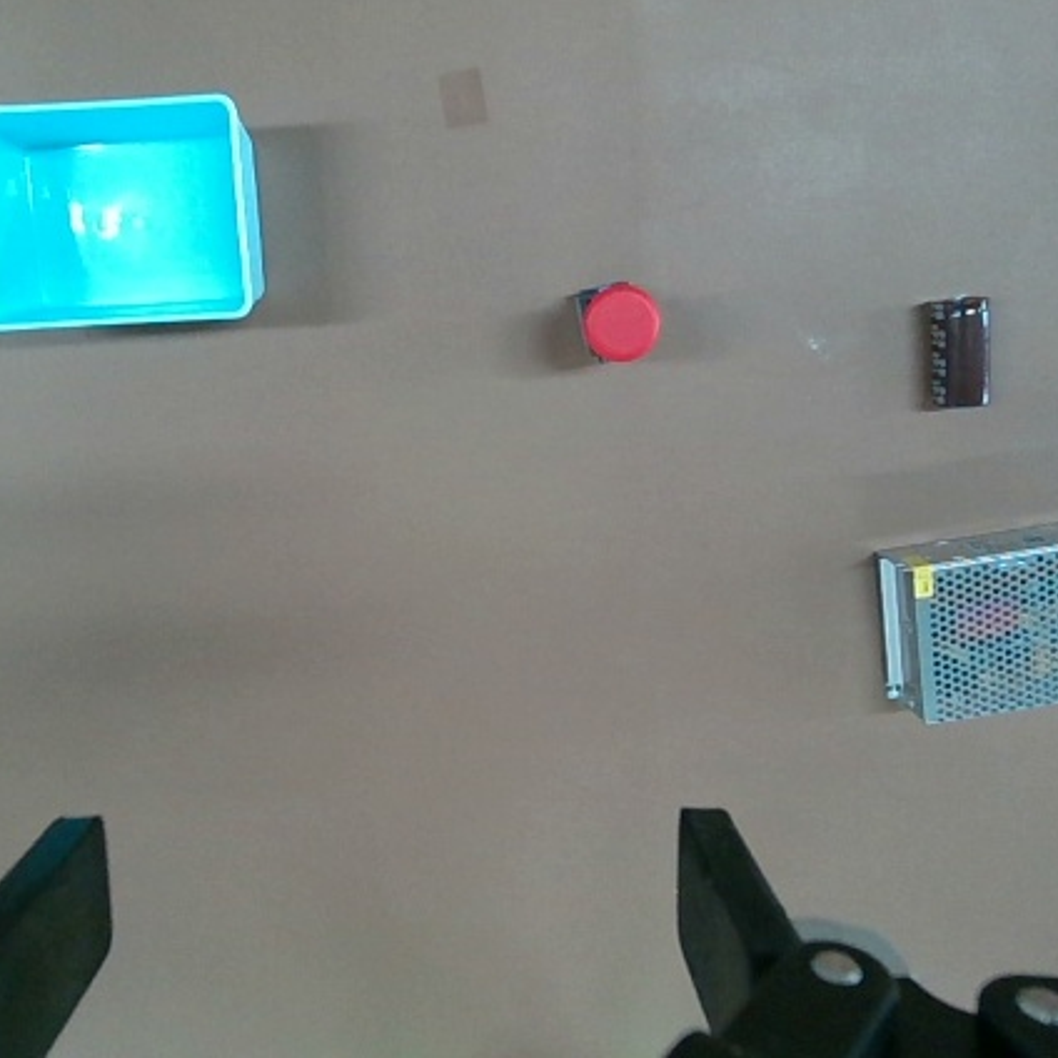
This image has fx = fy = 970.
From one position equally far from both, which of the metal power supply at [991, 615] or the red button at [620, 320] would still fit entirely in the frame at a tighter zoom? Answer in JSON. Answer: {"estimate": "the red button"}
Dragging the mouse pointer from the metal power supply at [991, 615] to the red button at [620, 320] in this image, which way would it move, right or left? Answer in JSON. Answer: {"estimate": "left"}
Which way in the image should the metal power supply at [991, 615] be dragged so it ends up nearer the red button at [620, 320], left or right? Answer in JSON. Answer: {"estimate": "left"}
